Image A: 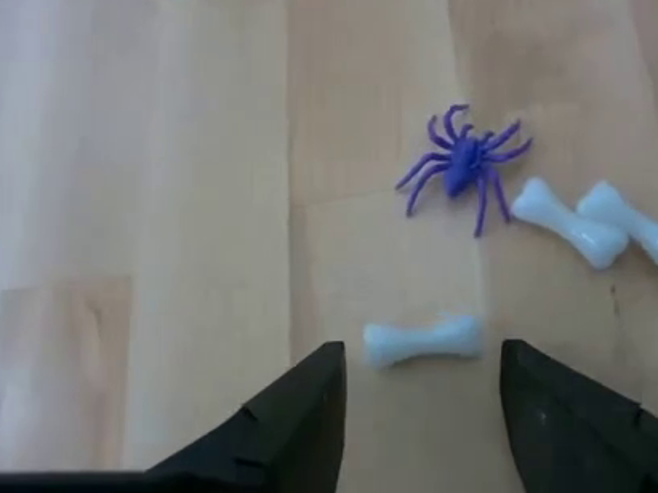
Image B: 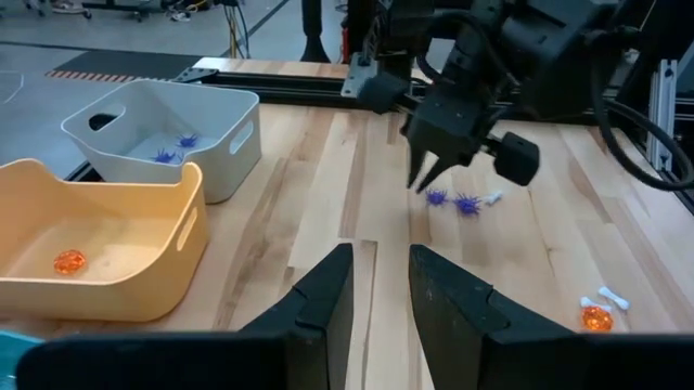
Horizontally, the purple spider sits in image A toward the right.
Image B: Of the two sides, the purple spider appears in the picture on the right.
